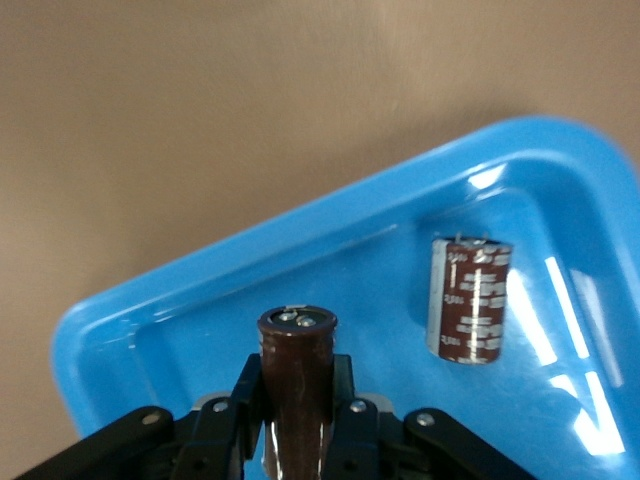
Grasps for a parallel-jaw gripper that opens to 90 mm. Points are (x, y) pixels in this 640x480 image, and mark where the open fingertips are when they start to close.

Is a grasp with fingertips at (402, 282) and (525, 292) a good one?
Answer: Yes

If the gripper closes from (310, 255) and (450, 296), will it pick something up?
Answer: No

